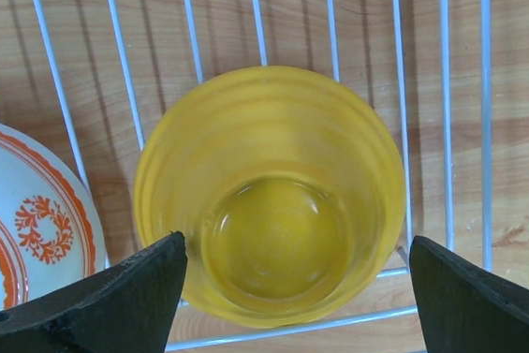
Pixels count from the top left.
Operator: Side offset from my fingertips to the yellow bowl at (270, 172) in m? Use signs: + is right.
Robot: -0.009
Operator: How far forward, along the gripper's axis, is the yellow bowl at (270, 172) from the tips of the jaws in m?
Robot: 0.013
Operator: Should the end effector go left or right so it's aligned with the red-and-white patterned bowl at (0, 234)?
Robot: left
